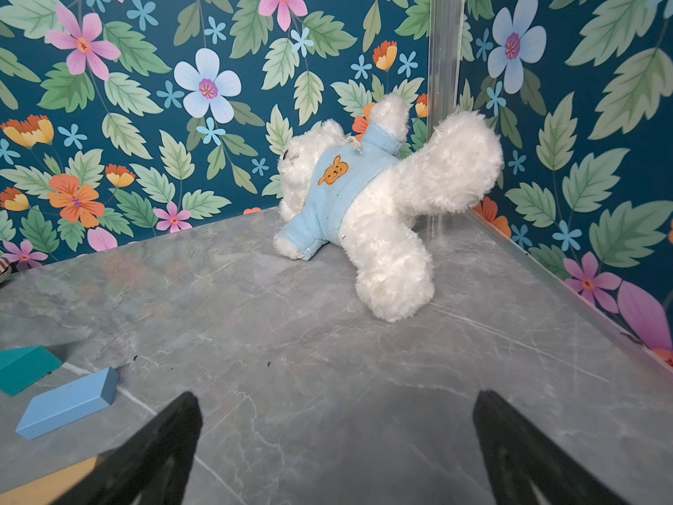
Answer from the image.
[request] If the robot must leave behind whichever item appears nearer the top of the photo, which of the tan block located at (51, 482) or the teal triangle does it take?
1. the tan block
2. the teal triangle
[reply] 1.
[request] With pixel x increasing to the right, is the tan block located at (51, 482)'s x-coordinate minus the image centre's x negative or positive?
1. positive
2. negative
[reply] 2.
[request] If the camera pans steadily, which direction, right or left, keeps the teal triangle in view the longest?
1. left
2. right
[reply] 1.
